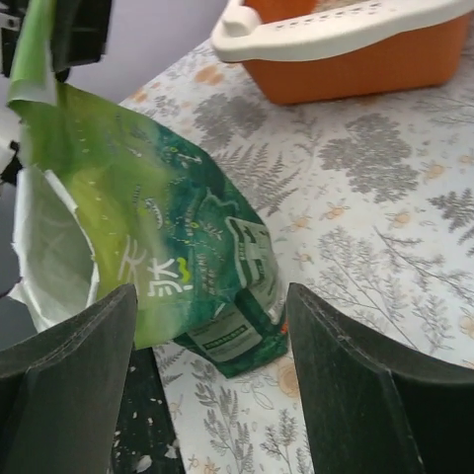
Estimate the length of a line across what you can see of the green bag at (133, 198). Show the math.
Real span ≈ 27.5 cm
Opposite edges: (18, 48), (261, 365)
Span in the image = √((261 - 18)² + (365 - 48)²) = 399 px
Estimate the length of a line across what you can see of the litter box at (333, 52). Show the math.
Real span ≈ 25.0 cm
Opposite edges: (215, 52), (461, 52)
Span in the image = 461 - 215 = 246 px
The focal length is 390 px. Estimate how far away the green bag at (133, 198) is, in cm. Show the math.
Distance from the camera = focal length · real span / span in the image = 390 · 27.5 / 399 = 26.9 cm
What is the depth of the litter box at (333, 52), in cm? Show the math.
Distance from the camera = focal length · real span / span in the image = 390 · 25.0 / 246 = 39.6 cm
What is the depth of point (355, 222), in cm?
36.6
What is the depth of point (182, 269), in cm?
25.9
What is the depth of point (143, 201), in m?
0.278
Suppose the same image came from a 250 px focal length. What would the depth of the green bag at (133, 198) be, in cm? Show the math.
Distance from the camera = focal length · real span / span in the image = 250 · 27.5 / 399 = 17.2 cm
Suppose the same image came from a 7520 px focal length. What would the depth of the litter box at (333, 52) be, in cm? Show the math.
Distance from the camera = focal length · real span / span in the image = 7520 · 25.0 / 246 = 764.2 cm
